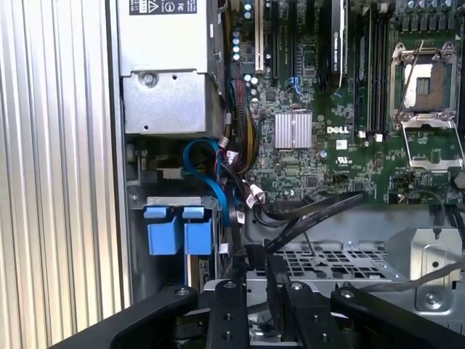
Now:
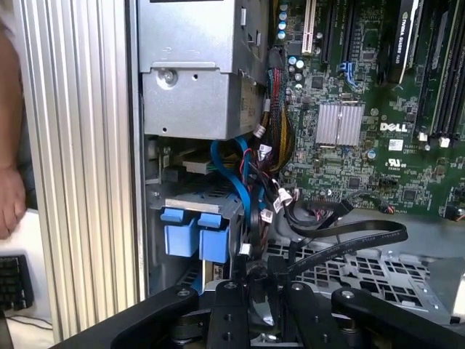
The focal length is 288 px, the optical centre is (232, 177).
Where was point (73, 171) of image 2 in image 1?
[26, 202]
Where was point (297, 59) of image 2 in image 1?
[251, 77]
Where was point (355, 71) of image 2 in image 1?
[301, 85]
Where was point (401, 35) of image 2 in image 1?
[335, 49]
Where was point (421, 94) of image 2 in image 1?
[354, 101]
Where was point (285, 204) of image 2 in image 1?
[259, 198]
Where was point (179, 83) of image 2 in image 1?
[159, 84]
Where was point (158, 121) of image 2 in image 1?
[139, 120]
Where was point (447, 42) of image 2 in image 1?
[367, 59]
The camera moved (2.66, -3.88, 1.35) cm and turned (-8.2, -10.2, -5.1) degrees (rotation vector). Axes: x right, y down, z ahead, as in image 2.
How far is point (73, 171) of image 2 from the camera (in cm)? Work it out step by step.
In image 1: (26, 202)
Lens distortion: small
Without the rotation = (26, 202) rotated by (8.2, 10.2, 5.1) degrees = (96, 146)
Shift in y = 146 − 171 = -25 px
Pixels from centre = 146 − 177 = -31 px
Depth = (focal length × move down − pixels from centre × move ahead) / shift = (288 × (-3.88) − (-31) × 1.35) / (-25) = (-1117.44 − (-41.85)) / (-25) = -1075.59 / (-25) = 43.0 cm
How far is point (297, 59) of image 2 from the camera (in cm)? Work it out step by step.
In image 1: (251, 77)
Lens distortion: small
Without the rotation = (251, 77) rotated by (8.2, 10.2, 5.1) degrees = (318, 29)
Shift in y = 29 − 59 = -30 px
Pixels from centre = 29 − 177 = -148 px
Depth = (focal length × move down − pixels from centre × move ahead) / shift = (288 × (-3.88) − (-148) × 1.35) / (-30) = (-1117.44 − (-199.8)) / (-30) = -917.64 / (-30) = 30.6 cm
